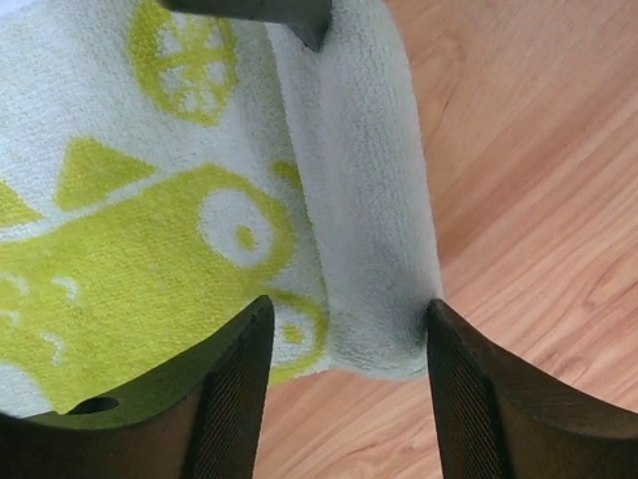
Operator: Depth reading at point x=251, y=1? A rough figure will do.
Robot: 6 centimeters
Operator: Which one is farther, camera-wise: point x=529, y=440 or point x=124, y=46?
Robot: Point x=124, y=46
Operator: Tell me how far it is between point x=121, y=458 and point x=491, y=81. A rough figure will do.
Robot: 12 centimeters
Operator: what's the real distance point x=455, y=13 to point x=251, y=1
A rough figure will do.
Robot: 9 centimeters
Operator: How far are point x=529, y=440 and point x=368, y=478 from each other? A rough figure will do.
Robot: 17 centimeters
